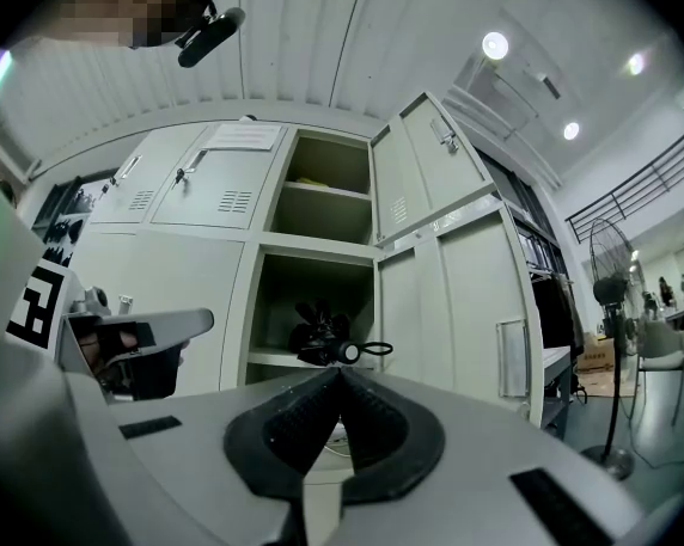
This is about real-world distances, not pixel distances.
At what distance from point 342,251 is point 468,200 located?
0.818ft

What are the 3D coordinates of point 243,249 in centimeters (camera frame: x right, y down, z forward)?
(-19.6, -4.9, 33.2)

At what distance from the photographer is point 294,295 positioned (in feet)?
2.321

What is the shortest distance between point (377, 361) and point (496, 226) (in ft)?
1.000

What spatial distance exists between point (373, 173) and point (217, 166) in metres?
0.442

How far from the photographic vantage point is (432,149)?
332 mm

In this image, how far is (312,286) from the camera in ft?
2.411

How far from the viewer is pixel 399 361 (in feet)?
0.948

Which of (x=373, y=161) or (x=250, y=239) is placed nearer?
(x=250, y=239)

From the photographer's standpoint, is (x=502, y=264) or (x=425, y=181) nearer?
(x=502, y=264)

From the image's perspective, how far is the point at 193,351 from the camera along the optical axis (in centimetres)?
24.5

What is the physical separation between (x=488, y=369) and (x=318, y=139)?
73.9 centimetres

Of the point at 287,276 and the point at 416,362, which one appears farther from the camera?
the point at 287,276

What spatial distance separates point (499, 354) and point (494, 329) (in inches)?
1.25

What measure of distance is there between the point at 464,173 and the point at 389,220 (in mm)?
185

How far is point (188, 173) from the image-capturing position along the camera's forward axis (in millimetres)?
362

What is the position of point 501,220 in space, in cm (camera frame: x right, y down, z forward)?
(21.8, -7.4, 19.6)

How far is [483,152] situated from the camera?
2.897 meters

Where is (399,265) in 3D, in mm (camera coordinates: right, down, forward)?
(111, -14, 337)

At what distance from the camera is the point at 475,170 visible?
24.4 centimetres

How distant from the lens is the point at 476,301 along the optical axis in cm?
20.8

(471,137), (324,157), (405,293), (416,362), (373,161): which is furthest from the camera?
(471,137)

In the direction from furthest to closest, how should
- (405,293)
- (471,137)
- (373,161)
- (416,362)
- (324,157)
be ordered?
(471,137) → (324,157) → (373,161) → (405,293) → (416,362)
